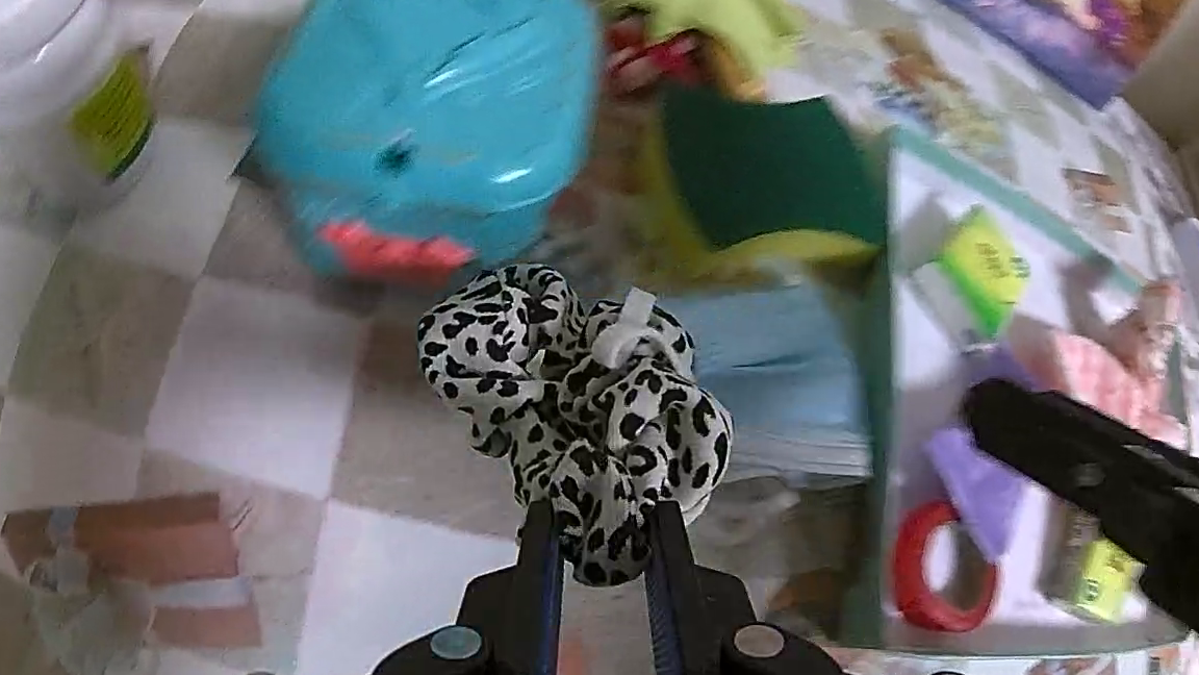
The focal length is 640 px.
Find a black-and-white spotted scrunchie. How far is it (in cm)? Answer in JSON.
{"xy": [601, 443], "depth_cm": 12.6}
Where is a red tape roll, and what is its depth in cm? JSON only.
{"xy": [919, 603], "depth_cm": 21.4}
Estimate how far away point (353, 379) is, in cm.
19.9
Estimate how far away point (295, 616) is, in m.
0.171
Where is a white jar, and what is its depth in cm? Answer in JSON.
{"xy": [92, 128], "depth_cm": 15.2}
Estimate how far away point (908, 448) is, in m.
0.247
